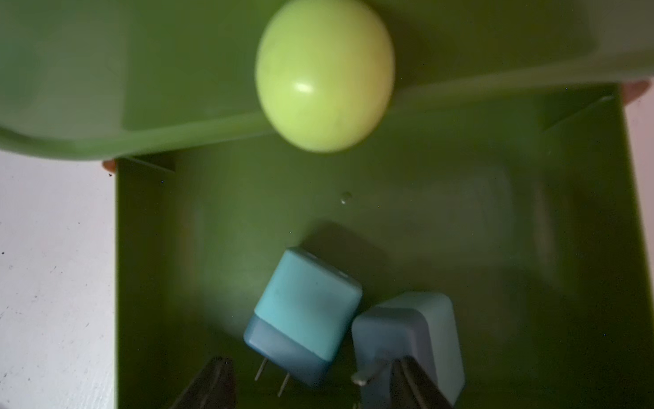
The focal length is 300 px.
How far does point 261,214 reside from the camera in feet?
0.558

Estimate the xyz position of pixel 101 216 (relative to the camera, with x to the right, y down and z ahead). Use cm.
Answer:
(-20.6, 1.0, 26.7)

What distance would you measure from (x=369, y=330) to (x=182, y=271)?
112 millimetres

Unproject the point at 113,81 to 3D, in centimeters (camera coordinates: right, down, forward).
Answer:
(-4.6, -2.5, 6.3)

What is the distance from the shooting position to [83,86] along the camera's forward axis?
0.208 feet

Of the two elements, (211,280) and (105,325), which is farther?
(105,325)

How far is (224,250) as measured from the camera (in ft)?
0.558

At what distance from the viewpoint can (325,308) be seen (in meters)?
0.134

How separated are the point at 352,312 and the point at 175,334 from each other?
0.103 meters

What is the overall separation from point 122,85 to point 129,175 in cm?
9.1

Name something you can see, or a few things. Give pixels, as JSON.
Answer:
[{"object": "round knob", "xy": [323, 73]}]

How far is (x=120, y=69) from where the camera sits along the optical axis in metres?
0.060

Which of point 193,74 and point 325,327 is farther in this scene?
point 325,327

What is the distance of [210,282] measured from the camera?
6.66 inches

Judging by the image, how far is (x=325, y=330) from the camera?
0.132 m

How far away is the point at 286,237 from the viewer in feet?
0.552

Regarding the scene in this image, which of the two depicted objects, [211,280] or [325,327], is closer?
[325,327]
